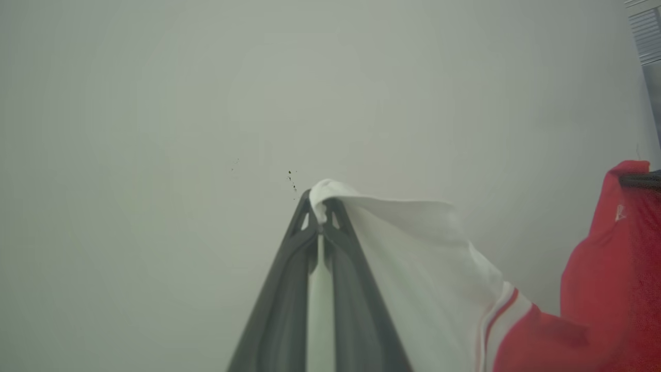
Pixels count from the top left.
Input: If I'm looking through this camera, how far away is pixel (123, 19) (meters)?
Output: About 0.404 meters.
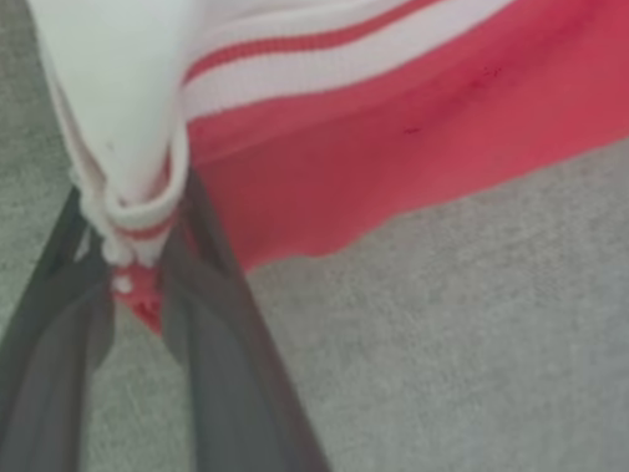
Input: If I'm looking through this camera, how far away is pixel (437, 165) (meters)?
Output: About 0.118 meters.
